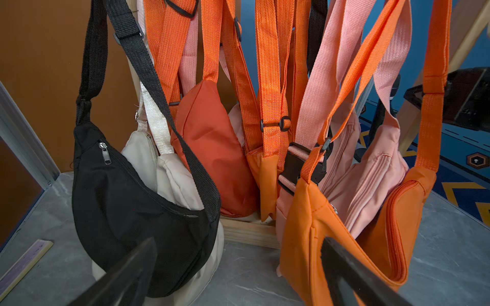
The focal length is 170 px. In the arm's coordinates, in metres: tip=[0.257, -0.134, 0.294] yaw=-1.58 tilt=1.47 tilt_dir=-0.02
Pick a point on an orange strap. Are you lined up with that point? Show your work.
Orange strap: at (232, 47)
Where the gripper would land if lowered vertically: below the image
Offset right in the image ~ -0.016 m
Offset up in the image ~ 0.267 m
Image right, in the arm's axes = (cos(yaw), sin(yaw)) = (cos(-1.58), sin(-1.58)) = (-0.009, -1.000)
Image up, in the arm's axes = (-sin(yaw), cos(yaw)) = (1.000, -0.009)
Move = offset right * image right + offset up * image up = -0.016 * (-0.009, -1.000) + 0.267 * (1.000, -0.009) = (0.267, 0.014) m
Goal = tip + move = (0.257, -0.134) + (0.267, 0.014) = (0.524, -0.120) m
Length of the move = sqrt(0.267**2 + 0.014**2) = 0.267 m
Lined up (within 0.02 m)? 0.267 >= 0.02, so no
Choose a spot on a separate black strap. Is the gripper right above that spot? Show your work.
Separate black strap: at (319, 11)
Where the gripper would land if lowered vertically: below the image
Offset right in the image ~ 0.089 m
Offset up in the image ~ 0.210 m
Image right, in the arm's axes = (cos(yaw), sin(yaw)) = (cos(-1.58), sin(-1.58)) = (-0.009, -1.000)
Image up, in the arm's axes = (-sin(yaw), cos(yaw)) = (1.000, -0.009)
Move = offset right * image right + offset up * image up = 0.089 * (-0.009, -1.000) + 0.210 * (1.000, -0.009) = (0.209, -0.091) m
Goal = tip + move = (0.257, -0.134) + (0.209, -0.091) = (0.466, -0.225) m
Length of the move = sqrt(0.209**2 + (-0.091)**2) = 0.228 m
Lined up (within 0.02 m)? 0.228 >= 0.02, so no
